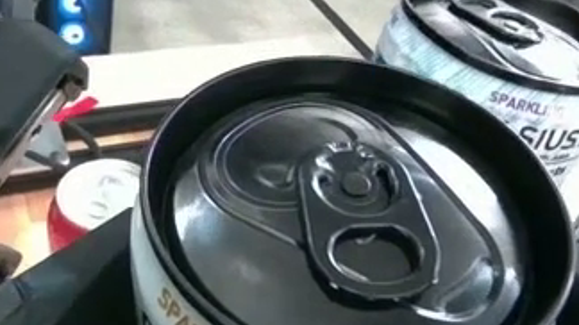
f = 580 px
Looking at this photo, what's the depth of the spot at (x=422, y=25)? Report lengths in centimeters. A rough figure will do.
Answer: The spot at (x=422, y=25) sits about 13 centimeters away.
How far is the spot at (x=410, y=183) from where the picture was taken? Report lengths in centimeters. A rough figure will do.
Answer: It's roughly 8 centimeters from the lens.
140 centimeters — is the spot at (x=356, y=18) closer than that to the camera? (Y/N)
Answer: N
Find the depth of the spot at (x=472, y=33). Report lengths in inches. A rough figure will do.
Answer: The depth is 5 inches.
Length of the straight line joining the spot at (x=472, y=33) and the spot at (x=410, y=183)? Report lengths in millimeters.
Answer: I'd say 66 millimeters.
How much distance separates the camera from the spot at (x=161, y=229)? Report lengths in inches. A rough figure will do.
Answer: Estimated at 3 inches.
